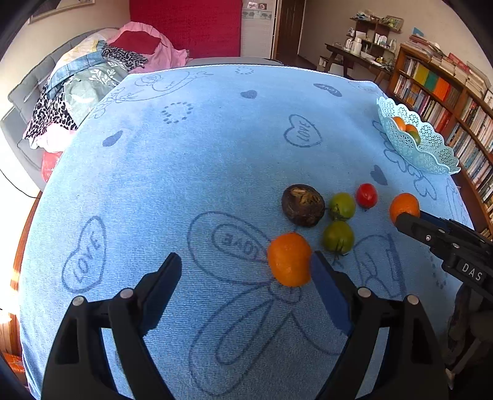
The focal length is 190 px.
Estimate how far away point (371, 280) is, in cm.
14.0
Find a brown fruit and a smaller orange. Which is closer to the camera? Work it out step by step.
Brown fruit: at (303, 205), depth: about 15.5 cm
Smaller orange: at (289, 259), depth: about 12.1 cm
Comparison: 12.1 < 15.5
Closer to the camera: smaller orange
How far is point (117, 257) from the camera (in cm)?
13.3
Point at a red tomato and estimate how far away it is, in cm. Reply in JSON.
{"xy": [367, 195], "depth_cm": 17.1}
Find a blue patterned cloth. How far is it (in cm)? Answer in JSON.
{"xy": [200, 160], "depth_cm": 19.9}
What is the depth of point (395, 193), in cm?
19.9
